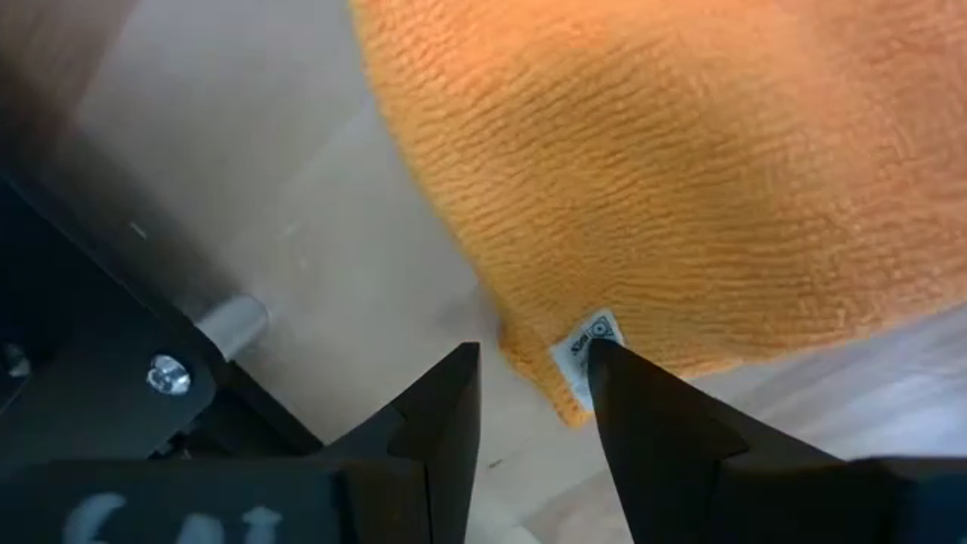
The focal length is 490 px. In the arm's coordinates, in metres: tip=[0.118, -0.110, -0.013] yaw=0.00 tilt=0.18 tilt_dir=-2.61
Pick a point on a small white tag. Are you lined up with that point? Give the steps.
Small white tag: at (599, 327)
Where the gripper would land: (534, 355)
Error right in the picture ~ 0.014 m
Error up in the picture ~ 0.009 m
Picture right, in the arm's axes = (cos(yaw), sin(yaw)) = (cos(0.00), sin(0.00)) = (1.000, 0.000)
Picture up, in the arm's axes = (-sin(yaw), cos(yaw)) = (0.000, 1.000)
Move = error right * picture right + error up * picture up = 0.014 * (1.000, 0.000) + 0.009 * (0.000, 1.000) = (0.014, 0.009) m
New position = tip + move = (0.118, -0.110) + (0.014, 0.009) = (0.132, -0.101) m
Length of the move = sqrt(0.014**2 + 0.009**2) = 0.017 m
Lined up (within 0.02 m)? 0.017 < 0.02, so yes
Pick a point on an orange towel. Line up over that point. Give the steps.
Orange towel: at (686, 157)
Where the gripper would land: (534, 355)
Error right in the picture ~ 0.026 m
Error up in the picture ~ 0.046 m
Picture right, in the arm's axes = (cos(yaw), sin(yaw)) = (cos(0.00), sin(0.00)) = (1.000, 0.000)
Picture up, in the arm's axes = (-sin(yaw), cos(yaw)) = (0.000, 1.000)
Move = error right * picture right + error up * picture up = 0.026 * (1.000, 0.000) + 0.046 * (0.000, 1.000) = (0.026, 0.046) m
New position = tip + move = (0.118, -0.110) + (0.026, 0.046) = (0.144, -0.064) m
Length of the move = sqrt(0.026**2 + 0.046**2) = 0.053 m
Already lined up (within 0.02 m)? 0.053 >= 0.02, so no
